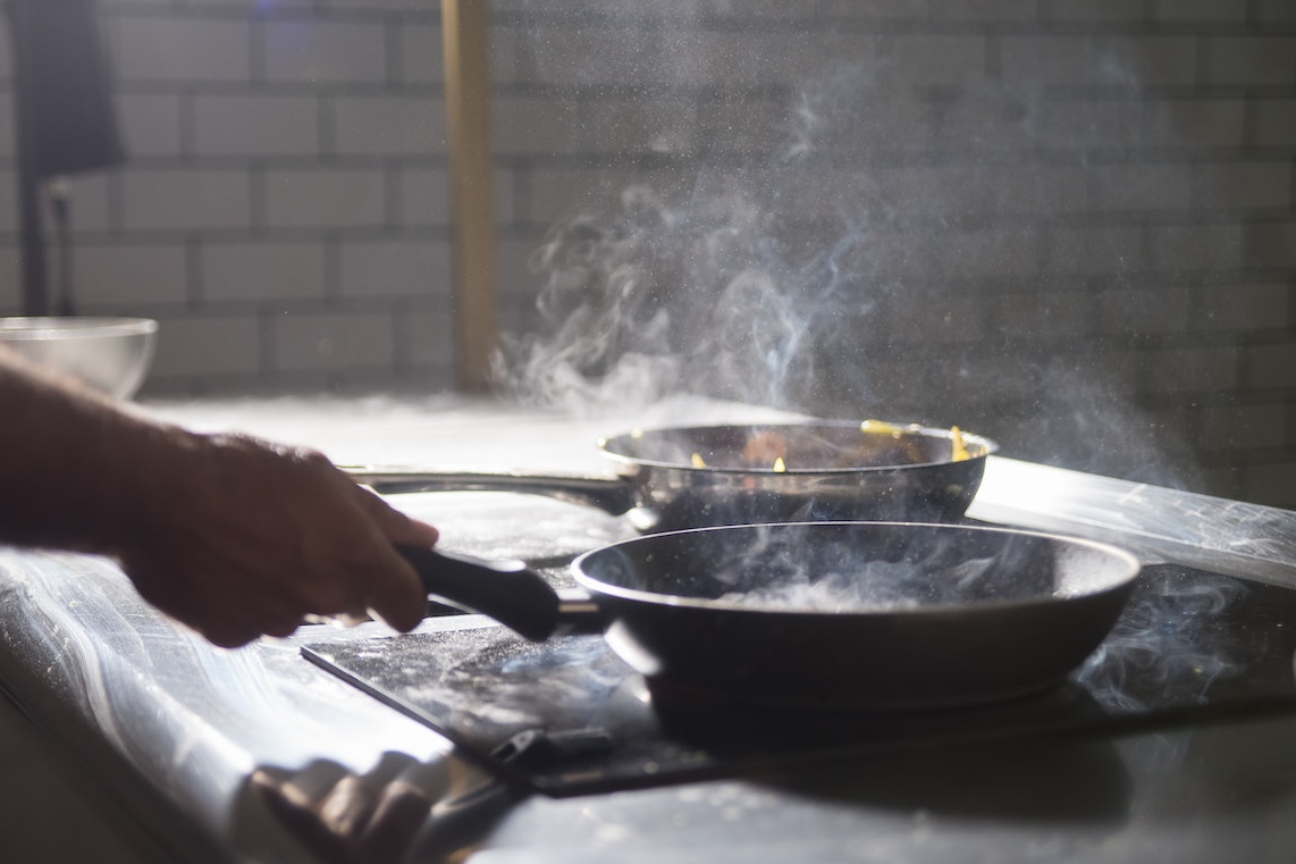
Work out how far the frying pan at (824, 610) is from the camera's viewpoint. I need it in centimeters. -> Approximately 103.4 centimeters
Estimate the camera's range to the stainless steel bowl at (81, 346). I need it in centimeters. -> Approximately 216.6 centimeters
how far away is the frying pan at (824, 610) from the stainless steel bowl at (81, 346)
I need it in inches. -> Approximately 50.2 inches
